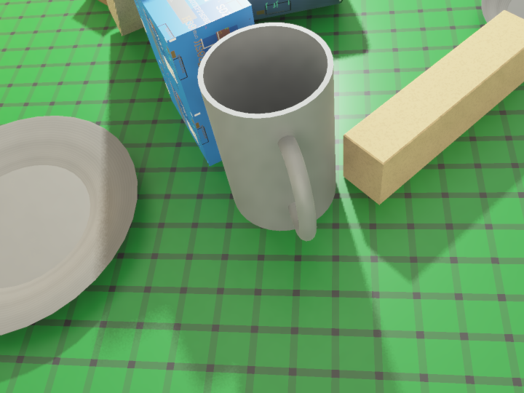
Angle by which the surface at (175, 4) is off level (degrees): 0°
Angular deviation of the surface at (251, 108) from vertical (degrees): 0°
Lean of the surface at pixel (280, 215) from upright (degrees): 0°
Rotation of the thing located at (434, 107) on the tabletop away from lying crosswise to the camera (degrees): 40°
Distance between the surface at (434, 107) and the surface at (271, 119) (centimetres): 13 centimetres
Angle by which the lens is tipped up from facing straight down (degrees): 35°
